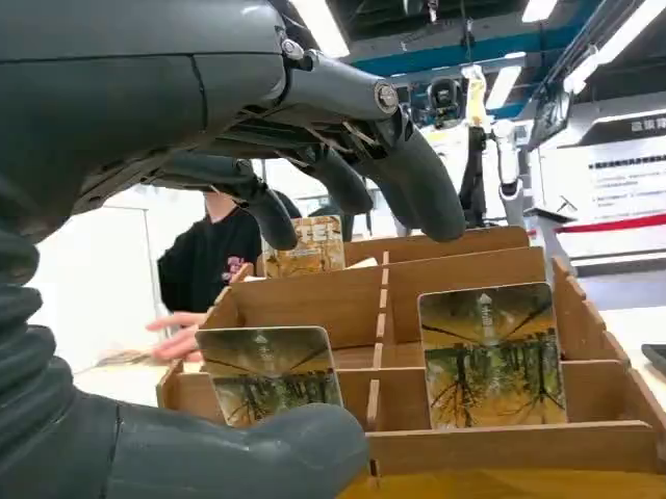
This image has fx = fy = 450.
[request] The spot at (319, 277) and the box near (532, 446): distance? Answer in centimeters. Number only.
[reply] 15.4
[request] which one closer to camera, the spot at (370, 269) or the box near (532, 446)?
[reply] box near (532, 446)
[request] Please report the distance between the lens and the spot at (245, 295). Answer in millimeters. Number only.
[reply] 273
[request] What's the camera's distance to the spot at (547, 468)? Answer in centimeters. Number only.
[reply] 13.6
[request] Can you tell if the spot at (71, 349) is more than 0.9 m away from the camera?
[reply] nope
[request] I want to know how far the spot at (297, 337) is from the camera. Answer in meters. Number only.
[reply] 0.154
